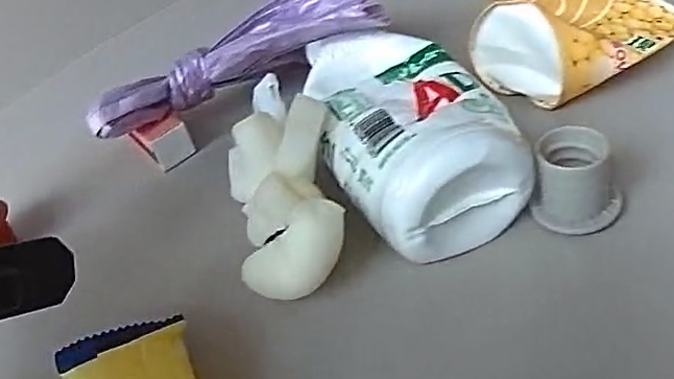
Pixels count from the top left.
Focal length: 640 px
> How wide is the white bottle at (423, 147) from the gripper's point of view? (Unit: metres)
Probably around 0.060 m.
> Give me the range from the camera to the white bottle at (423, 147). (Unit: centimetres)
Roughly 18.8 cm.
